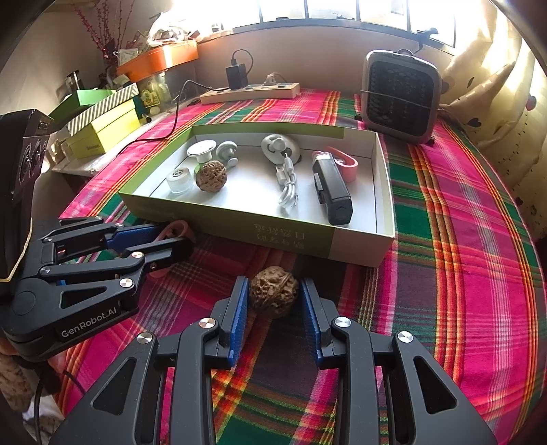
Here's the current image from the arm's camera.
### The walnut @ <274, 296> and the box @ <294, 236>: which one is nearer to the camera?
The walnut.

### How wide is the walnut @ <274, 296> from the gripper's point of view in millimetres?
Something like 26 mm.

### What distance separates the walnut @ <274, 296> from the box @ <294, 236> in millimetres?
Estimated: 42 mm.

